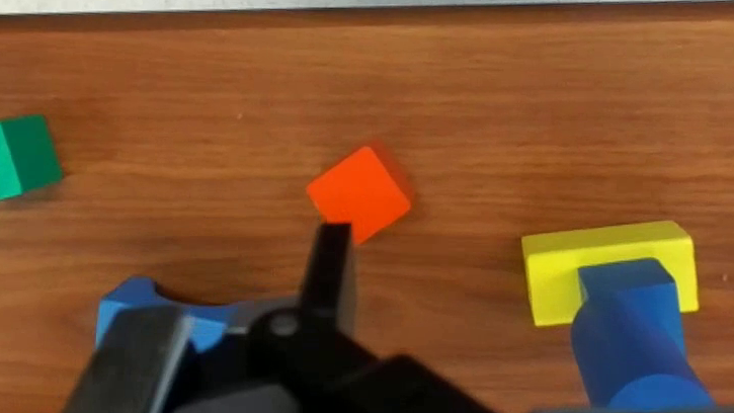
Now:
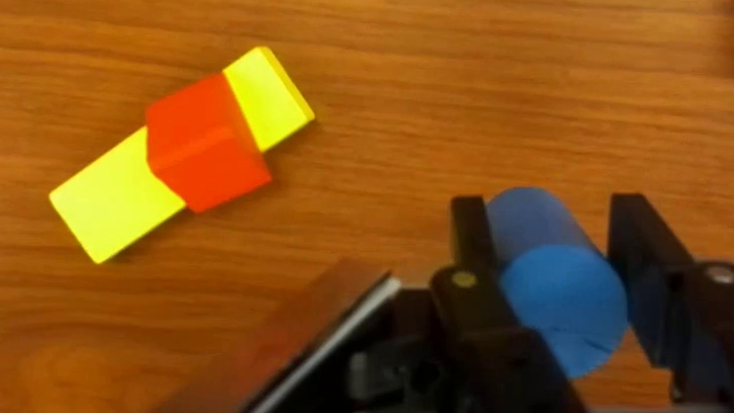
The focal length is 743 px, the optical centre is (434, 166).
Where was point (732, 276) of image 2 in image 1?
on the gripper
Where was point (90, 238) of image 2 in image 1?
out of view
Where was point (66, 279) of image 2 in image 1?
out of view
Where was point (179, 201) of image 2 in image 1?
out of view
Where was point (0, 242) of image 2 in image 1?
out of view
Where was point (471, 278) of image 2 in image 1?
on the gripper
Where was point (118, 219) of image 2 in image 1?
out of view
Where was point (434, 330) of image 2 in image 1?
on the gripper
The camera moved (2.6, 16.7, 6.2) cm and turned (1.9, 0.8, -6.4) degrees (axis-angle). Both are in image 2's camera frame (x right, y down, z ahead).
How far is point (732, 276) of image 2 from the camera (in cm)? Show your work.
In image 1: it moves with the camera, so can't triangulate
Depth ≈ 12.5 cm
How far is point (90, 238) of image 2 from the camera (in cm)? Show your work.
In image 1: out of view, so can't triangulate
Depth ≈ 25.3 cm
